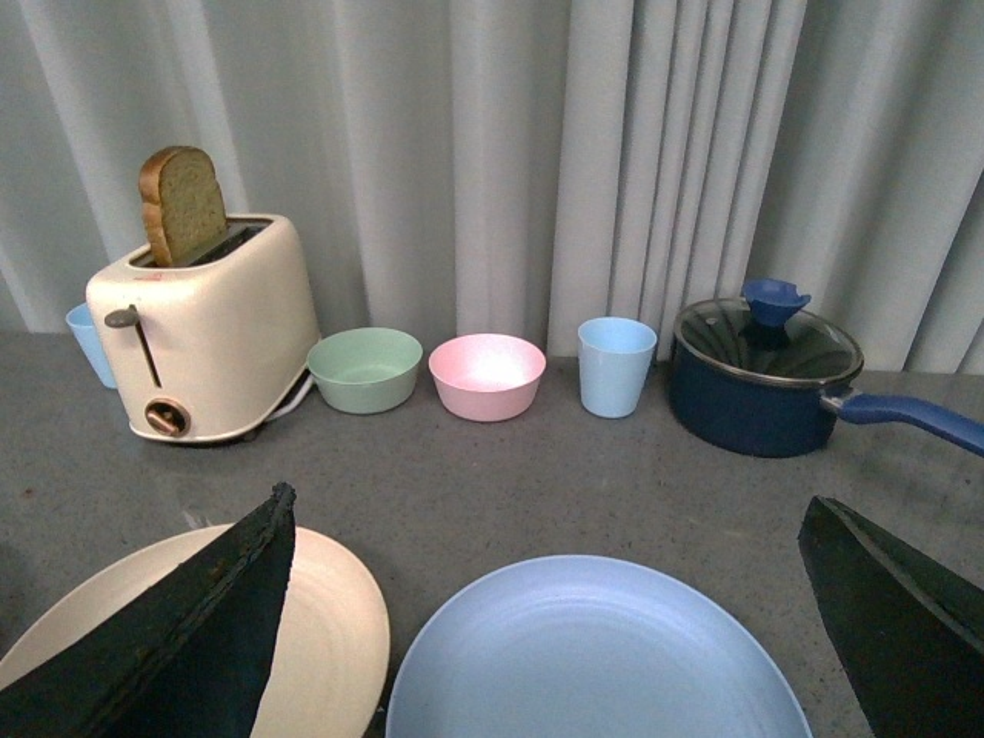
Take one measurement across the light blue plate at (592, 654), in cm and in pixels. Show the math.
Actual size: about 21.0 cm
Edges: (411, 646), (761, 646)
Size in the image = 761 - 411 = 350 px
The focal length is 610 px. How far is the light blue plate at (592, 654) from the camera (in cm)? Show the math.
Depth = focal length * actual size / size in the image = 610 * 21.0 / 350 = 36.6 cm
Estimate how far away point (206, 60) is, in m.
0.579
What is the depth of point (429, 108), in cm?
62.5
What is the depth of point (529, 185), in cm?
64.3
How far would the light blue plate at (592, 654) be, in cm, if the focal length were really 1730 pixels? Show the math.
Depth = focal length * actual size / size in the image = 1730 * 21.0 / 350 = 103.8 cm
